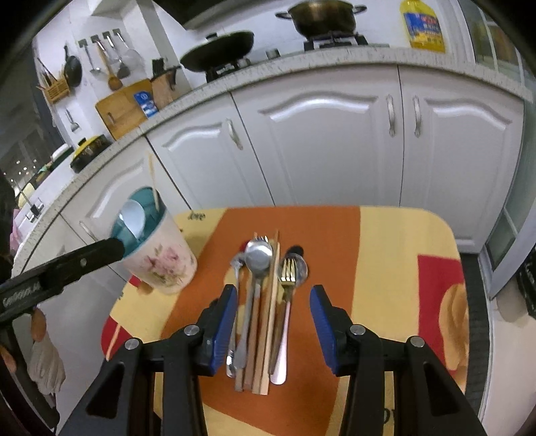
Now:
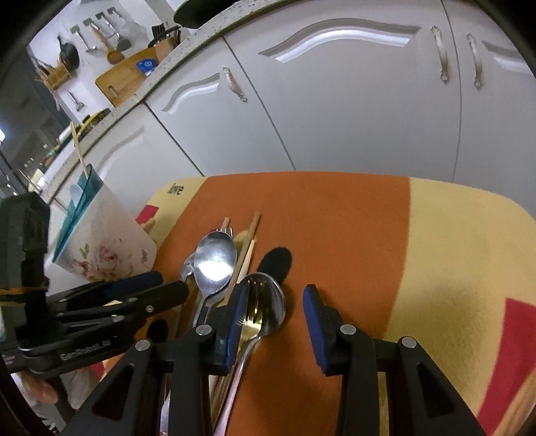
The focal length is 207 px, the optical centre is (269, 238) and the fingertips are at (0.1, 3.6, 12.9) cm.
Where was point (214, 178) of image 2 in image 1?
[233, 209]
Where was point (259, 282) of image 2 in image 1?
[290, 258]
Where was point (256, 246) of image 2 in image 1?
[281, 245]
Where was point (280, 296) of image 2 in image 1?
[304, 263]
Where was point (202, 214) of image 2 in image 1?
[229, 233]
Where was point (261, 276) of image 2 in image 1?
[290, 255]
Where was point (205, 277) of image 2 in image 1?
[255, 264]
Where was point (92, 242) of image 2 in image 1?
[164, 244]
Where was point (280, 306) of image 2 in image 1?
[304, 269]
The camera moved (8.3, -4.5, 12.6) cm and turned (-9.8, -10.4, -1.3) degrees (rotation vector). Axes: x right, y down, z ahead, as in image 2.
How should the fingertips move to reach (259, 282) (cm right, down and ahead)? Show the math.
In image 1: (290, 258)
Lens distortion: small
Corrected for the turn = (290, 258) rotated by (9.8, 10.4, 1.3) degrees = (329, 223)
Parallax in x = 329 - 259 = 70 px
Pixels from centre = 329 - 269 = 60 px
Depth = (focal length × move right - pixels from centre × move ahead) / parallax = (207 × 8.3 - 60 × 12.6) / 70 = (1718.1 - 756) / 70 = 962.1 / 70 = 13.7 cm
Right of the camera = (x - centre x) × depth / focal length = (259 - 269) × 13.7 / 207 = -0.7 cm
Down from the camera = (y - centre y) × depth / focal length = (282 - 238) × 13.7 / 207 = 2.9 cm
Offset = (right, down, depth) - fingertips = (-0.7, 2.9, 13.7) - (0.1, 3.6, 12.9) = (-0.8, -0.7, 0.8) cm
Between the fingers? maybe
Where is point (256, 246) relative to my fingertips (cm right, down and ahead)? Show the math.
In image 1: (281, 245)
Lens distortion: small
Corrected for the turn = (281, 245) rotated by (9.8, 10.4, 1.3) degrees = (320, 210)
Parallax in x = 320 - 256 = 64 px
Pixels from centre = 320 - 269 = 51 px
Depth = (focal length × move right - pixels from centre × move ahead) / parallax = (207 × 8.3 - 51 × 12.6) / 64 = (1718.1 - 642.6) / 64 = 1075.5 / 64 = 16.8 cm
Right of the camera = (x - centre x) × depth / focal length = (256 - 269) × 16.8 / 207 = -1.1 cm
Down from the camera = (y - centre y) × depth / focal length = (246 - 238) × 16.8 / 207 = 0.6 cm
Offset = (right, down, depth) - fingertips = (-1.1, 0.6, 16.8) - (0.1, 3.6, 12.9) = (-1.2, -3.0, 3.9) cm
Between the fingers? no
